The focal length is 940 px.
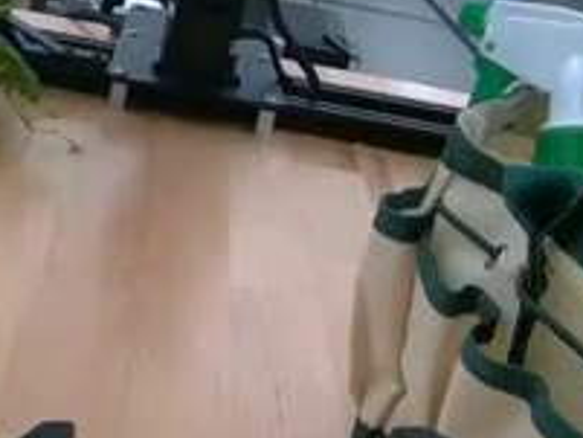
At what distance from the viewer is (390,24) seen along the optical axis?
4013 millimetres

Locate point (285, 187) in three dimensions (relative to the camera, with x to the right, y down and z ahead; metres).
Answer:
(-0.006, -0.019, 0.600)

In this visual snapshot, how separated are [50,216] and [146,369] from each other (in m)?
0.140

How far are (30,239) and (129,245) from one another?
51 millimetres

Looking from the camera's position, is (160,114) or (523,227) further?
(160,114)

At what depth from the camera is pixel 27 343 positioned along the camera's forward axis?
38.0 cm

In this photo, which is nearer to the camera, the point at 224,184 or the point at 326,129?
the point at 224,184

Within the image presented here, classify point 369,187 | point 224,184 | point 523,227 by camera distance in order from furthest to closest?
point 369,187 → point 224,184 → point 523,227

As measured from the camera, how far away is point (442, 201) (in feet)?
1.042

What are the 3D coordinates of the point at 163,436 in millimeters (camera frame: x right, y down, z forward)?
(-49, 82, 348)

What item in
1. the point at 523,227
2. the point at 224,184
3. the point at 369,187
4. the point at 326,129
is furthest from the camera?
the point at 326,129

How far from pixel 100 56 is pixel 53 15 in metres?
0.105

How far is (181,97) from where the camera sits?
2.168ft

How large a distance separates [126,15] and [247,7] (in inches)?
6.19

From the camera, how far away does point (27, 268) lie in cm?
43.7

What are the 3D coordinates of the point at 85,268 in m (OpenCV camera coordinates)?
(-0.101, 0.024, 0.450)

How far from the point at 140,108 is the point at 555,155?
432 millimetres

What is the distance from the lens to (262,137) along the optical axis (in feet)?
2.203

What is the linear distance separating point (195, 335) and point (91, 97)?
0.987ft

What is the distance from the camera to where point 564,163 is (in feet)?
0.900

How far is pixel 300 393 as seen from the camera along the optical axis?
397mm

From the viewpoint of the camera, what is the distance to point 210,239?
50.8 cm
